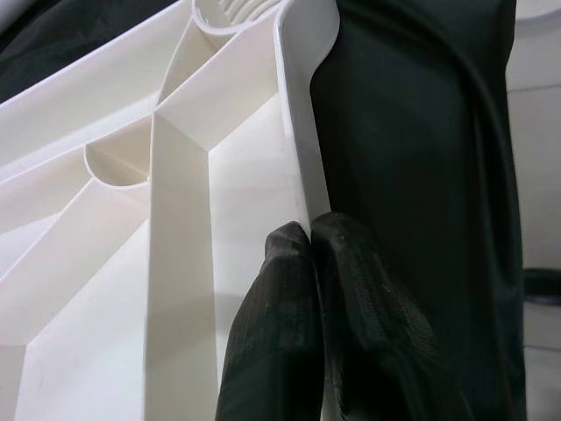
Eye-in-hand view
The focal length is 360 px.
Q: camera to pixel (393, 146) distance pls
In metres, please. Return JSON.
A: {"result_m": 0.116}
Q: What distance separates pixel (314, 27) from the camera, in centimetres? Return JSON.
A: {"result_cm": 13.2}
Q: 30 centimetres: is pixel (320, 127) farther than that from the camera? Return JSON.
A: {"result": false}
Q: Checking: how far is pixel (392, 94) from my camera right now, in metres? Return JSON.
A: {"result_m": 0.122}
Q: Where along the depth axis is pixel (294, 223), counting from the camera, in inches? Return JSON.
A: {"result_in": 3.7}
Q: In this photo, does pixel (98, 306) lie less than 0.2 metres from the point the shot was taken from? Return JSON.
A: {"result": true}
